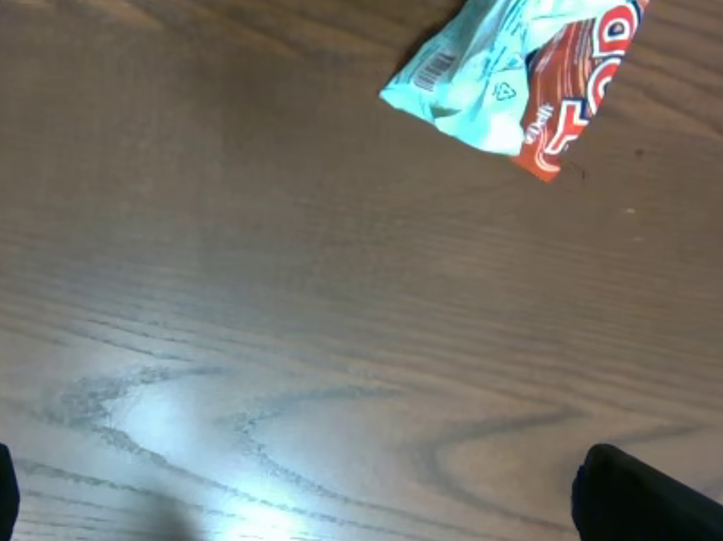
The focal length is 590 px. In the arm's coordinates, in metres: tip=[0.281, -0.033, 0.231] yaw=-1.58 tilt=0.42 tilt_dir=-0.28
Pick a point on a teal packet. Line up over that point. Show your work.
Teal packet: at (488, 63)
Where the gripper would land: (242, 307)
Error right in the picture ~ 0.120 m
Error up in the picture ~ 0.128 m
Picture right, in the arm's axes = (cos(yaw), sin(yaw)) = (cos(-1.58), sin(-1.58)) = (-0.009, -1.000)
Picture up, in the arm's axes = (-sin(yaw), cos(yaw)) = (1.000, -0.009)
Move = error right * picture right + error up * picture up = 0.120 * (-0.009, -1.000) + 0.128 * (1.000, -0.009) = (0.127, -0.121) m
New position = tip + move = (0.281, -0.033) + (0.127, -0.121) = (0.408, -0.154) m
Length of the move = sqrt(0.127**2 + (-0.121)**2) = 0.175 m
Lined up before moving (within 0.02 m)? 0.175 >= 0.02, so no
